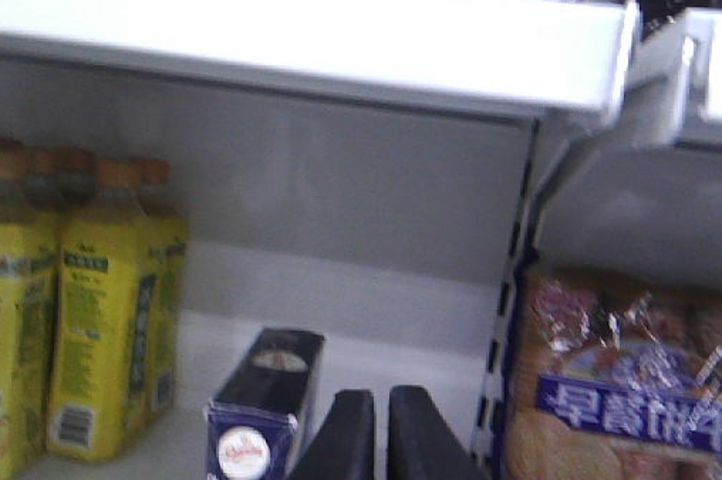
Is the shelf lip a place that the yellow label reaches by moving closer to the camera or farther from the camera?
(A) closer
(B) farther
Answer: (A) closer
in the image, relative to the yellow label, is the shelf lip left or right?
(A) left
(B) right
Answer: (B) right
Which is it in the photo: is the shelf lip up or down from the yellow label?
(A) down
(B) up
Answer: (B) up
